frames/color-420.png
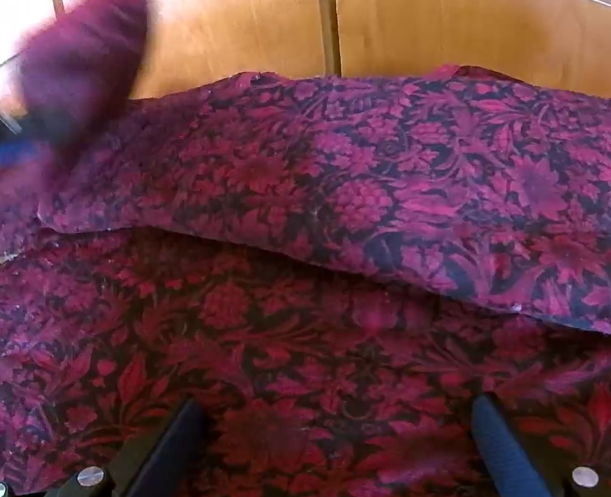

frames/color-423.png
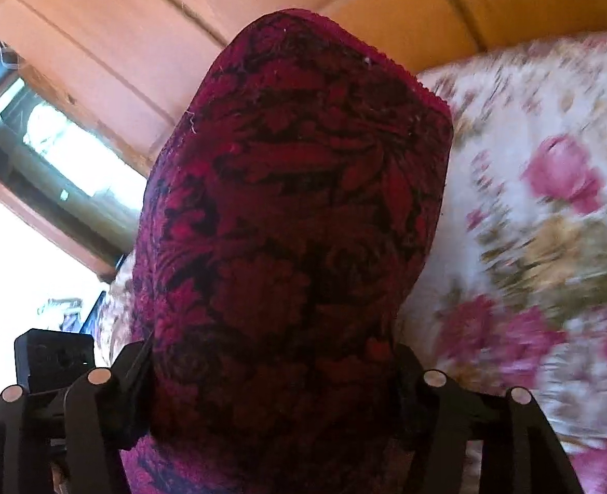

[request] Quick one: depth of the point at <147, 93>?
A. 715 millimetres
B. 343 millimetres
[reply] A.
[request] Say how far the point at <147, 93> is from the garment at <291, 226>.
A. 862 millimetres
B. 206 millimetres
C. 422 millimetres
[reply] A.
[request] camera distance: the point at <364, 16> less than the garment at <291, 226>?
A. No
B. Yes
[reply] A.
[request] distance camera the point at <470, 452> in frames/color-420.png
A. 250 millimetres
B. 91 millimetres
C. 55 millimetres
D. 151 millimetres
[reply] B.
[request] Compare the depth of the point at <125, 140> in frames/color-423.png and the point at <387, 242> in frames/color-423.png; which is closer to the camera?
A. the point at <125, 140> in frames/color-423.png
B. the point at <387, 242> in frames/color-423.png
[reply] B.
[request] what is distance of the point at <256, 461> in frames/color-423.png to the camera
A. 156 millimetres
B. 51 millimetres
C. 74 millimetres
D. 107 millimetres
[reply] C.
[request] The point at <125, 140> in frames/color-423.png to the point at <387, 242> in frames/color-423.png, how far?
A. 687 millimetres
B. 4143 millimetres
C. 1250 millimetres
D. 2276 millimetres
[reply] C.
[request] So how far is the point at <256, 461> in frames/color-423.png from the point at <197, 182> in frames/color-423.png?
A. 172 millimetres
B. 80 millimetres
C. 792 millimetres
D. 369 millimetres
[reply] B.
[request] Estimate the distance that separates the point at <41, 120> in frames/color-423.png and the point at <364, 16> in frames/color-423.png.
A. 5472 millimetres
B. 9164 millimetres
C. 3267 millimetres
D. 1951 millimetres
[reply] C.
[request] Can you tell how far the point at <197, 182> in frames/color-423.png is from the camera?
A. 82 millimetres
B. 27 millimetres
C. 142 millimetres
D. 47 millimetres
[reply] A.
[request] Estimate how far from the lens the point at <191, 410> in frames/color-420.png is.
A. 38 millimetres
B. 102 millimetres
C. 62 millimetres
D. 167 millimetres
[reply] B.
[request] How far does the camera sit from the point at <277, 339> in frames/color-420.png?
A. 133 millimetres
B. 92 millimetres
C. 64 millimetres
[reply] A.
